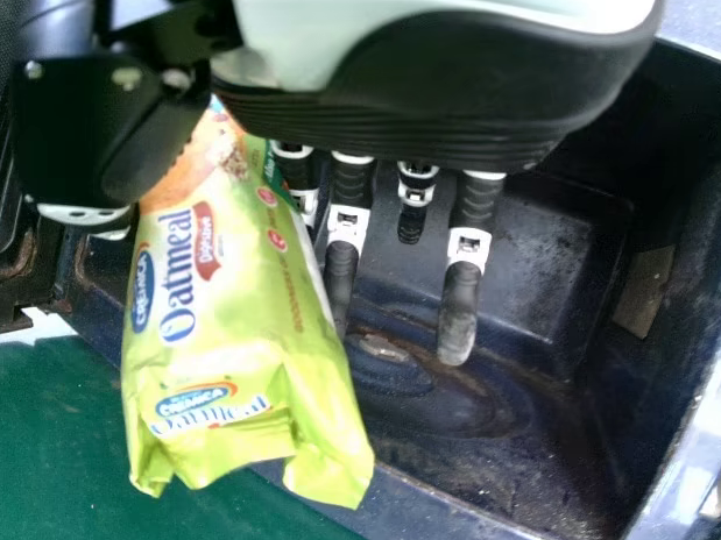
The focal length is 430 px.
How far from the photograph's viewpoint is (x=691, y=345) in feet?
0.416

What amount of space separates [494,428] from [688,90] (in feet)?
0.630

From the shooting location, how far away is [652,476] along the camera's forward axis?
11.4cm

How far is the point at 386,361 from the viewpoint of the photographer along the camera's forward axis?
273mm

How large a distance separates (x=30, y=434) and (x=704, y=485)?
0.884 ft

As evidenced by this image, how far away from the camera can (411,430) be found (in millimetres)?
192

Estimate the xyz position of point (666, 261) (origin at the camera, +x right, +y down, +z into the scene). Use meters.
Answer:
(0.164, -0.002, 0.192)

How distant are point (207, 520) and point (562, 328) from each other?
0.328 metres

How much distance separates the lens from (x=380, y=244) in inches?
17.67

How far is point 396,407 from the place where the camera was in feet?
0.705

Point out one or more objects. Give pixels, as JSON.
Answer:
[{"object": "packet", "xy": [228, 328]}]

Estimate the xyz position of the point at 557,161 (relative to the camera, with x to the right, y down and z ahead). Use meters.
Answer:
(0.164, -0.090, 0.324)

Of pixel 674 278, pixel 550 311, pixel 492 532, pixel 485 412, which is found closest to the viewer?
pixel 492 532

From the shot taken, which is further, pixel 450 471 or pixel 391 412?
pixel 391 412

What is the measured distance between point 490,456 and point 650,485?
80 millimetres

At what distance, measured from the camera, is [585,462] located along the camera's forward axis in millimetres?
184

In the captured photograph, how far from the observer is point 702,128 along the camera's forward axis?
144 mm

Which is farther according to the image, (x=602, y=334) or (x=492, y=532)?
(x=602, y=334)
